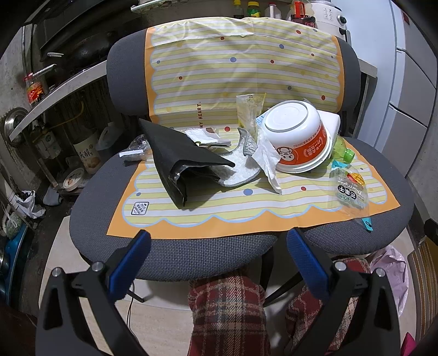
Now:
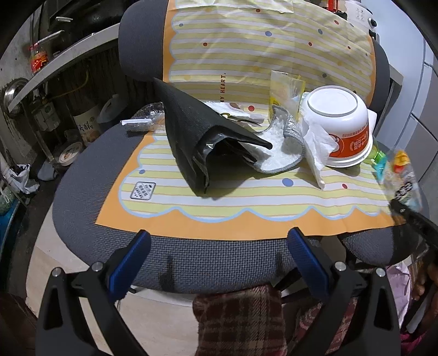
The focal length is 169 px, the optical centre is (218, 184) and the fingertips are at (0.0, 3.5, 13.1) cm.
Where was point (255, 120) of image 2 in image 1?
[223, 143]
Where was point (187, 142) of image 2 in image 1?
[164, 171]
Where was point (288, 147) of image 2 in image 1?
[250, 162]
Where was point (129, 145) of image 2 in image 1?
[127, 173]
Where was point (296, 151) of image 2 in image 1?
[256, 165]
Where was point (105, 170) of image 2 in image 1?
[110, 195]
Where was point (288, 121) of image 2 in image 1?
[246, 142]
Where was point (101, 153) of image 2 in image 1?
[105, 181]
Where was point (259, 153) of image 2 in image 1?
[227, 170]
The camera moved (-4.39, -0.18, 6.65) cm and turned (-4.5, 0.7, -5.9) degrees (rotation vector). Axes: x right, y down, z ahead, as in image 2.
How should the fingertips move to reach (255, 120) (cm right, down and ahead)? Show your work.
In image 1: (223, 143)
Lens distortion: too large to triangulate
Depth by eye ≈ 25.2 cm
Right of the camera ≈ 5.9 cm
Down from the camera ≈ -10.4 cm
Offset = (right, down, depth) - fingertips = (5.9, -10.4, 25.2) - (0.0, 3.5, 13.1) = (5.9, -13.9, 12.1) cm
Is that point where the fingertips would close? no
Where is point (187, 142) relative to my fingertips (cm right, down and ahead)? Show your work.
In image 1: (164, 171)
Lens distortion: small
Corrected for the turn = (164, 171) rotated by (4.5, -0.7, 5.9) degrees = (163, 152)
Disparity in x = 163 - 187 = -24 px
Pixels from centre = 163 - 218 = -55 px
Depth = (focal length * move right - pixels from centre * move ahead) / disparity = (169 * (-4.39) - (-55) * 6.65) / (-24) = (-741.91 - (-365.75)) / (-24) = -376.16 / (-24) = 15.7 cm
Right of the camera ≈ -3.0 cm
Down from the camera ≈ -4.1 cm
Offset = (right, down, depth) - fingertips = (-3.0, -4.1, 15.7) - (0.0, 3.5, 13.1) = (-3.0, -7.6, 2.6) cm
Is that point where the fingertips would close? no
